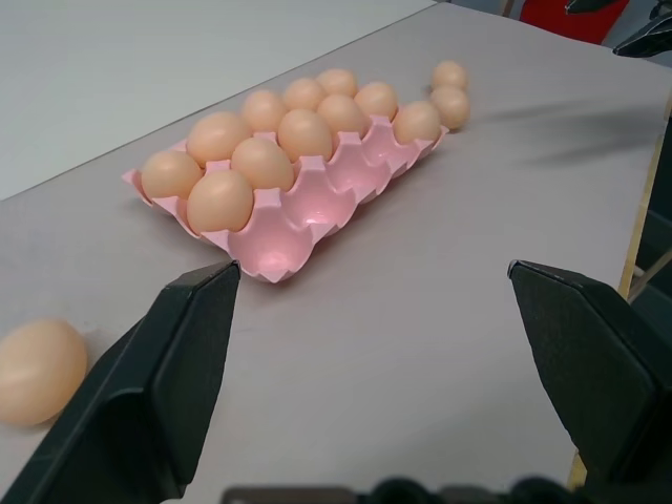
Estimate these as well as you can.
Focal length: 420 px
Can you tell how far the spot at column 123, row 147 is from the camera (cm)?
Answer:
Roughly 31.5 cm from the viewpoint.
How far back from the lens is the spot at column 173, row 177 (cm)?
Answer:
It's 24.6 cm away.
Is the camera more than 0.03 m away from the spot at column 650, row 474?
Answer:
yes
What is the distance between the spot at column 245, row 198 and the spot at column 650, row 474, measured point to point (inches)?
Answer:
Close to 8.6 in.
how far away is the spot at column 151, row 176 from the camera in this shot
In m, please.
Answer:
Estimated at 0.247 m.
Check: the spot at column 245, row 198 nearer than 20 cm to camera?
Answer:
no
